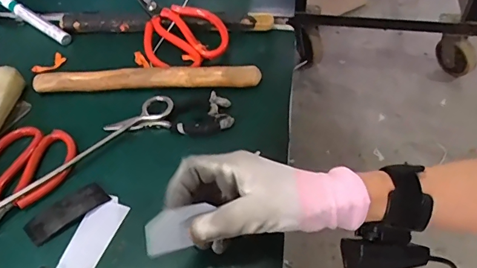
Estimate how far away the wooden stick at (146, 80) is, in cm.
47.2
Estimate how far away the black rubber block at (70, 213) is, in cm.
38.6
